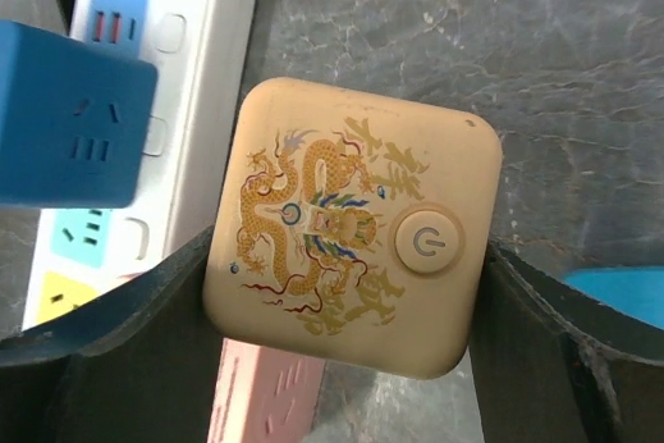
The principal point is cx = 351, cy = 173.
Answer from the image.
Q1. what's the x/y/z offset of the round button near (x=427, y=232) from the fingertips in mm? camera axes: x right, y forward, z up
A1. (17, -40, 5)

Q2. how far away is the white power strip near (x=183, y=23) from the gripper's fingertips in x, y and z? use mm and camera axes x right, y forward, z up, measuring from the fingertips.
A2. (-64, 66, 75)

